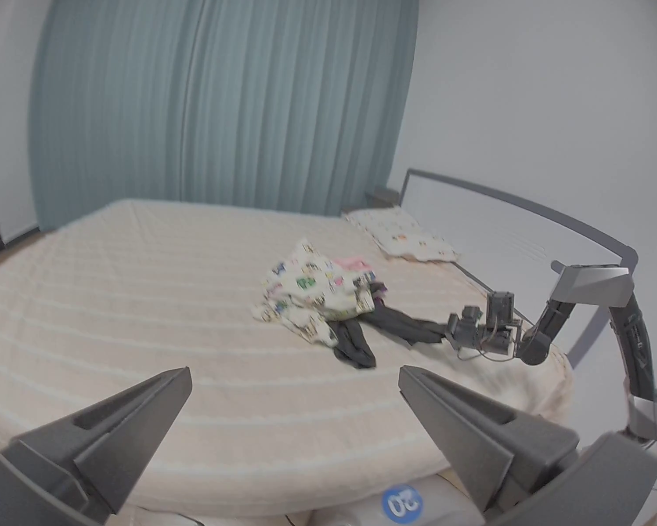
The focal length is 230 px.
Operator: Between the spot at (330,243) and the spot at (264,85), what's closest to the camera? Reply in plain English.
Robot: Going with the spot at (330,243).
Operator: Can you tell how far the spot at (386,138) is from the camera? Reply in plain English.
Robot: Roughly 178 cm.
Operator: How far from the camera would you say the spot at (309,179) is? Reply in plain English.
Robot: That's 177 cm.
Operator: Which is the more faraway one, the spot at (189,60) or the spot at (450,367)? Reply in plain English.
Robot: The spot at (189,60) is the farther one.
